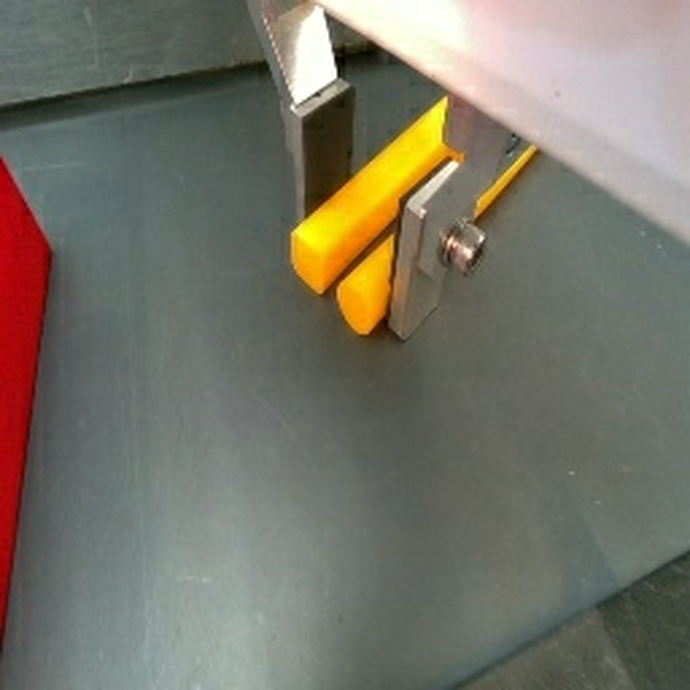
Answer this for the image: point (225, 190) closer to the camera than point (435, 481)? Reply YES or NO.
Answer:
NO.
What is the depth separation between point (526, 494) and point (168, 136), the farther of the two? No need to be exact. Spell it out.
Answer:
Seven centimetres.
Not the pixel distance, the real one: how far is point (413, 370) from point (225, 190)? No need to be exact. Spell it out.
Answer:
Ten centimetres.
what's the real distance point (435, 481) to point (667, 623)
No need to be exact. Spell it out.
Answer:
Five centimetres.
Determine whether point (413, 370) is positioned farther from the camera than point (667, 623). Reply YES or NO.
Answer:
YES.
